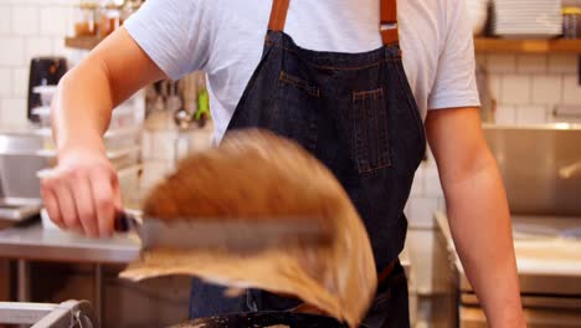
- Now find how far the apron chest pocket at (370,131) is from the metal spatula at (225,231). Answer in centimetres.
= 55
- Now find how far the point at (219,215) is from the point at (219,208). Answer in centimetres.
= 1
- Now find how far the point at (202,172) is from the point at (432,81). Answer in centimetres.
= 68
